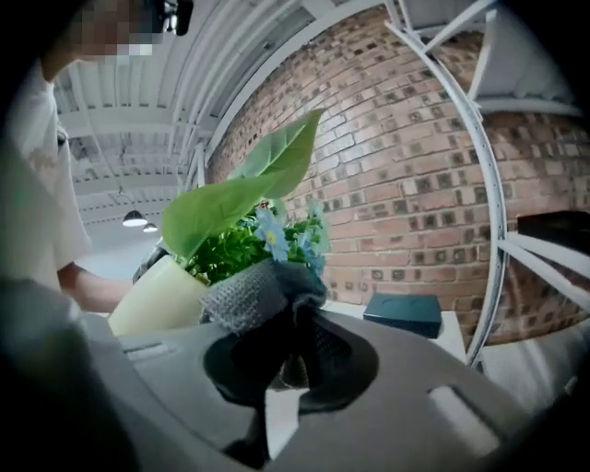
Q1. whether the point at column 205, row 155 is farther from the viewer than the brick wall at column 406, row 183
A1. Yes.

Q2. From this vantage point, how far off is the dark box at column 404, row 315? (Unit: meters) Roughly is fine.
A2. Approximately 0.32 meters.

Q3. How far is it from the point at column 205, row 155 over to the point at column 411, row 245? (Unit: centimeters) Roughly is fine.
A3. Approximately 234 centimeters.

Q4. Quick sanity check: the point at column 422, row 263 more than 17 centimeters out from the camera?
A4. Yes.

